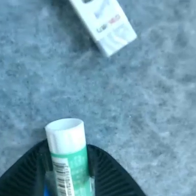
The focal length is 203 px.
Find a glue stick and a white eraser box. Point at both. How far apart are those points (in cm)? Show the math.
Glue stick: at (68, 167), depth ≈ 10.4 cm
White eraser box: at (103, 20), depth ≈ 8.5 cm
Difference in the image plane ≈ 6.9 cm
Depth difference = 10.4 - 8.5 = 1.9 cm
Straight-line distance = sqrt(difference in the image plane^2 + depth difference^2) = sqrt(6.9^2 + 1.9^2) = 7.2 cm
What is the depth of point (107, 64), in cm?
10.5
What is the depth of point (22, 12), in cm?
9.8
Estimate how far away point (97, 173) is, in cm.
9.5
